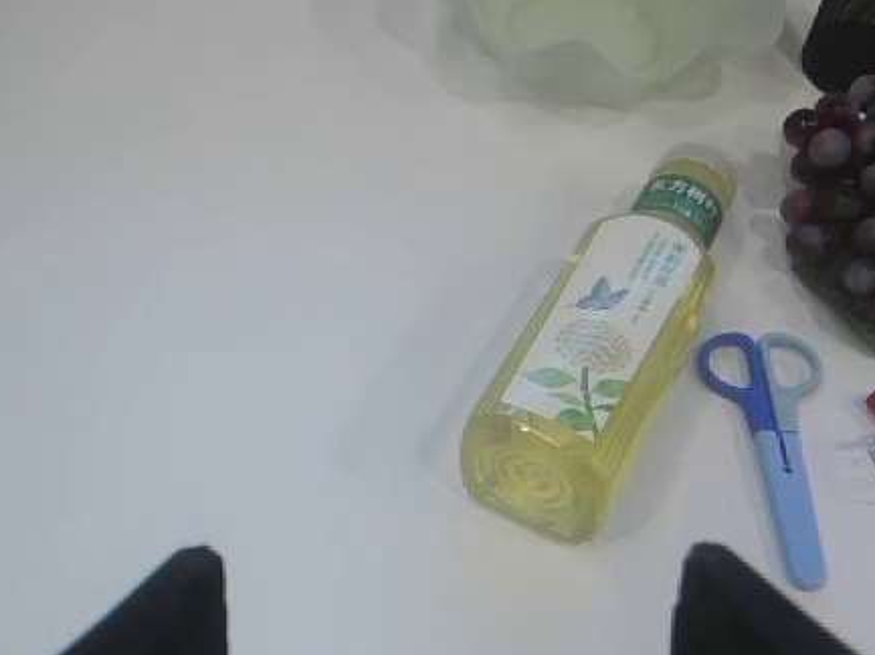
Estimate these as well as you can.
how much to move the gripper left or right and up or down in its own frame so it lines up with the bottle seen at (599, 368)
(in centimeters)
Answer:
Aligning the claw with the bottle seen at (599, 368) in the gripper's frame takes 5.8 centimeters right and 6.5 centimeters down.
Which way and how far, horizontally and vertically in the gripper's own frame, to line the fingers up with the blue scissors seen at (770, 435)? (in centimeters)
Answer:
Aligning the claw with the blue scissors seen at (770, 435) in the end effector's frame takes 13.9 centimeters right and 11.1 centimeters down.
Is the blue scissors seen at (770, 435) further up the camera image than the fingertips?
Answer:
Yes.
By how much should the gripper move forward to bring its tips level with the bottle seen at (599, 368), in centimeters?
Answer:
Still 24.0 centimeters.
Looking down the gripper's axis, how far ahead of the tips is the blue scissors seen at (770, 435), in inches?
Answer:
The blue scissors seen at (770, 435) is 11.0 inches ahead.
